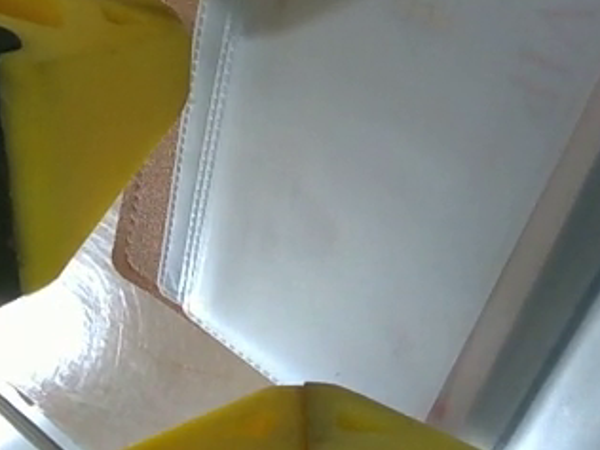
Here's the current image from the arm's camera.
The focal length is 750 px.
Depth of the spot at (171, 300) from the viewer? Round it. 16 cm
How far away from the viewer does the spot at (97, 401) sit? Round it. 20 cm
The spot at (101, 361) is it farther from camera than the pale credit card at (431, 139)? yes
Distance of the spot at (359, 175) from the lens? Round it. 12 cm
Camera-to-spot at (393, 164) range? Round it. 11 cm
